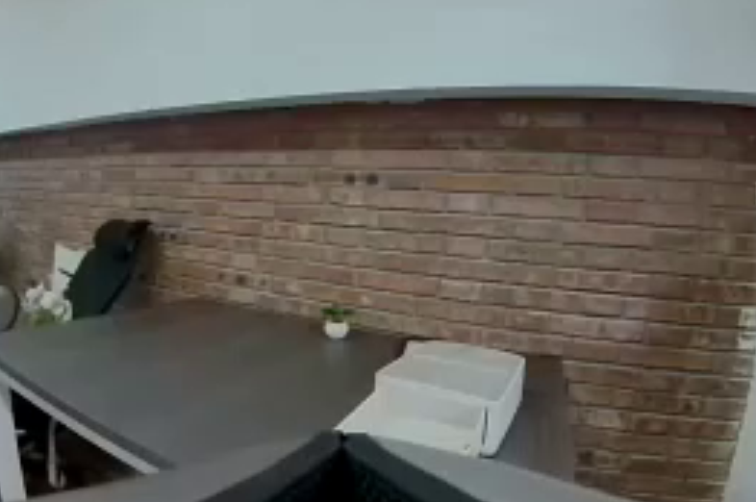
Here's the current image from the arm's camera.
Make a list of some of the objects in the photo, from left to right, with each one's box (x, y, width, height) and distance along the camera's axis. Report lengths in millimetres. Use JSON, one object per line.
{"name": "black chair", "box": [66, 219, 84, 98], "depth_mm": 1443}
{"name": "white tray", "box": [340, 343, 185, 113], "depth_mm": 590}

